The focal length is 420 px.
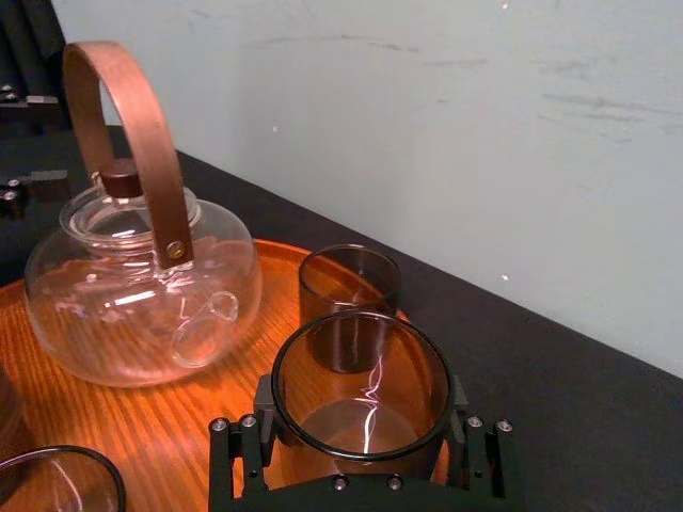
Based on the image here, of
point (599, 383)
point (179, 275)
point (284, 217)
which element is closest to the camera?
point (179, 275)

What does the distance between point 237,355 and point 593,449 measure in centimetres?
22.5

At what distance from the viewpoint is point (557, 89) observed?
281 mm

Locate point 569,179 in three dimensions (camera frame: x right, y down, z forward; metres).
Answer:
(0.162, -0.060, 0.299)

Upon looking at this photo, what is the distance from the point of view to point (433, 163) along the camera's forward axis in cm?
36.7

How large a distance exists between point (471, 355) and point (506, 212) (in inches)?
4.80

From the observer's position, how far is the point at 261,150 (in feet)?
1.701

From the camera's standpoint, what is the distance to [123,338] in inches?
9.02

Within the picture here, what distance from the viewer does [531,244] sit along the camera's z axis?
0.337 meters

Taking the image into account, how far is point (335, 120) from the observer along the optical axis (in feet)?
1.385

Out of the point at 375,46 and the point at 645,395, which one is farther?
the point at 375,46

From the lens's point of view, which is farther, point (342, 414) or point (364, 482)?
point (342, 414)

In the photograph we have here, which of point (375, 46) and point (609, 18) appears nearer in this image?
point (609, 18)

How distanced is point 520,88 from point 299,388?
257mm

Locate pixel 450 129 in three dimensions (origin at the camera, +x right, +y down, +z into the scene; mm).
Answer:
(88, -109, 344)

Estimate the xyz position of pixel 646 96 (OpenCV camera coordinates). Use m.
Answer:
(0.183, -0.101, 0.252)

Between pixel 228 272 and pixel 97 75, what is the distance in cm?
12.1

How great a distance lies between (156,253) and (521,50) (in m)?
0.270

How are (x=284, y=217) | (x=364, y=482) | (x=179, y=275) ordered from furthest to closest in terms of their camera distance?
(x=284, y=217), (x=179, y=275), (x=364, y=482)

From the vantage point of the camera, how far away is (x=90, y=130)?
27.4cm

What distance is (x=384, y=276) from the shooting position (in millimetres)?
283

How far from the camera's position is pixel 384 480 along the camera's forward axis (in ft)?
0.399

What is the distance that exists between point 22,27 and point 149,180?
2.796ft
